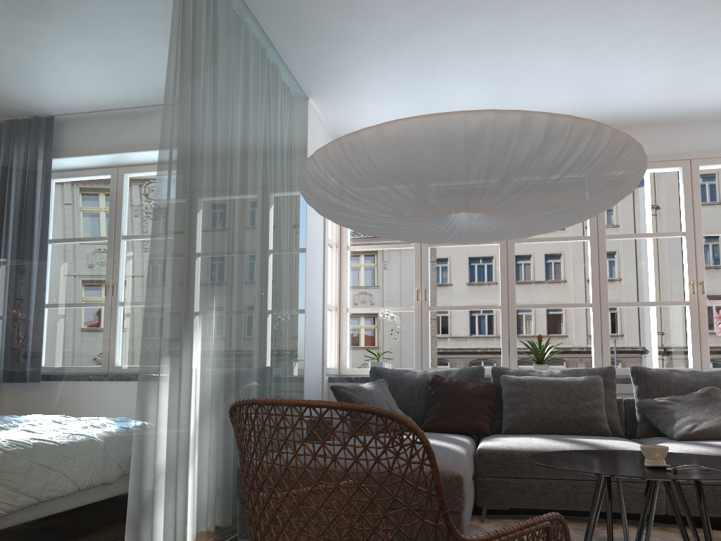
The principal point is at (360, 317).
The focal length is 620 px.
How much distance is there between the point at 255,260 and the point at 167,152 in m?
1.00

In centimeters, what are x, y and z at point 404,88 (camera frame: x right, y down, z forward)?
(30, -158, 431)

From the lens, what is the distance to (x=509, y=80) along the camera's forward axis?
419cm

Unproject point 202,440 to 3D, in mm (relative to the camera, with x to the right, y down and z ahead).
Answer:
(-702, 547, 2766)

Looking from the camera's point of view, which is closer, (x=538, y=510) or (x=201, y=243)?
(x=201, y=243)

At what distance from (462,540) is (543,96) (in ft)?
12.9

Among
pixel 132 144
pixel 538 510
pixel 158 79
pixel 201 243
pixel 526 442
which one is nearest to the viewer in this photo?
pixel 132 144

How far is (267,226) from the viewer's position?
3.61 meters

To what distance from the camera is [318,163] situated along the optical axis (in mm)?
2382

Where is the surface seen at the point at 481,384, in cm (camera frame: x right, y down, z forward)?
(82, 46, 421)

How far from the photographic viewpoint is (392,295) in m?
63.3

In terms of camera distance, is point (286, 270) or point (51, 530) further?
point (286, 270)

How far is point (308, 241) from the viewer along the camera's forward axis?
14.4 ft

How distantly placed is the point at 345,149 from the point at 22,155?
103 centimetres

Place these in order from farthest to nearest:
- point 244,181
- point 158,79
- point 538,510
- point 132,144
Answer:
1. point 538,510
2. point 244,181
3. point 158,79
4. point 132,144

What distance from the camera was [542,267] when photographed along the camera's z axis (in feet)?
190

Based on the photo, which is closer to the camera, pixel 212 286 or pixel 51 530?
pixel 51 530

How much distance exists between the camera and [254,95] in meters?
3.45

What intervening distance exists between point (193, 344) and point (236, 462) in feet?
2.45

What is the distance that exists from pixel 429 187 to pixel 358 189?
28 cm

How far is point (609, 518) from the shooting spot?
2185 millimetres

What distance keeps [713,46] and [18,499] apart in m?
4.26

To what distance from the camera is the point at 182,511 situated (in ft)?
8.46
